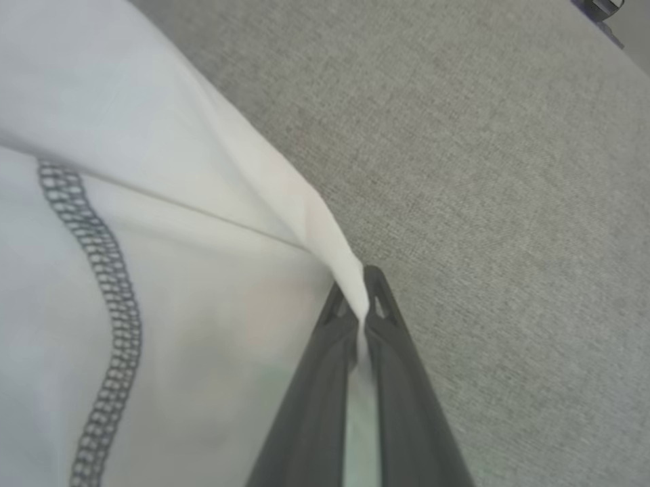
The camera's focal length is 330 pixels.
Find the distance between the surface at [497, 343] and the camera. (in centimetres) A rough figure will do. 11cm
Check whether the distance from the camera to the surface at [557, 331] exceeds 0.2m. no
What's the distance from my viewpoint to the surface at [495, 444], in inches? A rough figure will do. 4in
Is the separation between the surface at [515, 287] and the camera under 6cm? no
